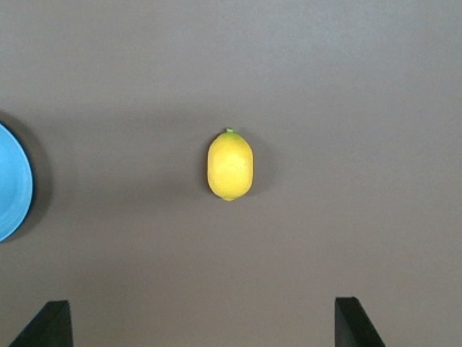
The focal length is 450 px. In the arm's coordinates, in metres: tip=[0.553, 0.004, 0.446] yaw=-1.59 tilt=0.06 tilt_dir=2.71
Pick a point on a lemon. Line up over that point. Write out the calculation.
Lemon: at (229, 152)
Spot straight below the gripper: (230, 131)
Gap right in the image ~ -0.001 m
Gap up in the image ~ -0.021 m
Image right, in the arm's axes = (cos(yaw), sin(yaw)) = (cos(-1.59), sin(-1.59)) = (-0.019, -1.000)
Image up, in the arm's axes = (-sin(yaw), cos(yaw)) = (1.000, -0.019)
Move = gap right * image right + gap up * image up = -0.001 * (-0.019, -1.000) + (-0.021) * (1.000, -0.019) = (-0.021, 0.001) m
New position = tip + move = (0.553, 0.004) + (-0.021, 0.001) = (0.532, 0.005) m
Distance to move = sqrt((-0.021)**2 + 0.001**2) = 0.021 m
Already lined up (within 0.02 m)? 0.021 >= 0.02, so no
